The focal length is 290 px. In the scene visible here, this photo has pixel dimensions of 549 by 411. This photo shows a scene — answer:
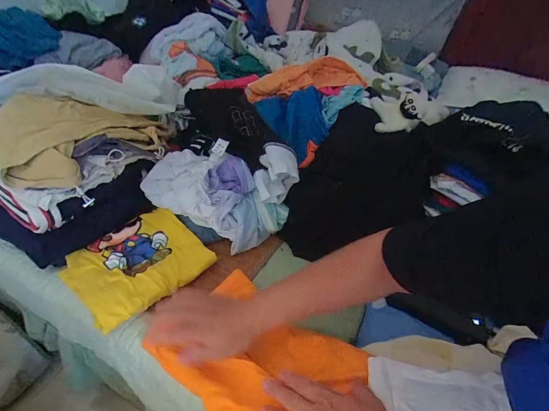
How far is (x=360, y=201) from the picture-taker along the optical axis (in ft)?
1.989

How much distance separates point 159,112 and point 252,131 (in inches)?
7.70

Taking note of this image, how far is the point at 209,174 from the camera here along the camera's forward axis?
0.602m

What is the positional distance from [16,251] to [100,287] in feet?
0.715

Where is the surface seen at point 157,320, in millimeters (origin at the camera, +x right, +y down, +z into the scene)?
(-164, 161, 404)

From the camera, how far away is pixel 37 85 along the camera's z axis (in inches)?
20.61

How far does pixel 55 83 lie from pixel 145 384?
0.549 metres

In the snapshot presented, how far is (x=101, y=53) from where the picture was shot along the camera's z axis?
916mm

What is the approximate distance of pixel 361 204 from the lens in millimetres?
607

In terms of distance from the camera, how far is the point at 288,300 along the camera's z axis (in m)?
0.381

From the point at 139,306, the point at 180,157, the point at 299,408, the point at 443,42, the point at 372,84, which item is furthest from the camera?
the point at 443,42

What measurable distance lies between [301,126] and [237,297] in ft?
1.378

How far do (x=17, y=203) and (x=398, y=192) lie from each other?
0.682 metres

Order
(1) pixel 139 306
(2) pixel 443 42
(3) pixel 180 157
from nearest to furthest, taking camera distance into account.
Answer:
(1) pixel 139 306, (3) pixel 180 157, (2) pixel 443 42

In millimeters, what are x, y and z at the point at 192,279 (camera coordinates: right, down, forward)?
(-151, 137, 529)

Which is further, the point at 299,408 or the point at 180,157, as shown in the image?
the point at 180,157

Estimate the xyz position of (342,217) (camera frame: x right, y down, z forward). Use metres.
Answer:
(0.145, 0.025, 0.611)

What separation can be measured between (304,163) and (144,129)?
0.352 meters

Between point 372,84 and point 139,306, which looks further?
point 372,84

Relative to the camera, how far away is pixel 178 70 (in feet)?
3.287

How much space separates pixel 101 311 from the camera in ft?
1.438

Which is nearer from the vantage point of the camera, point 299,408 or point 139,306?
point 299,408

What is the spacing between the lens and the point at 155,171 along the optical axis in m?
0.609
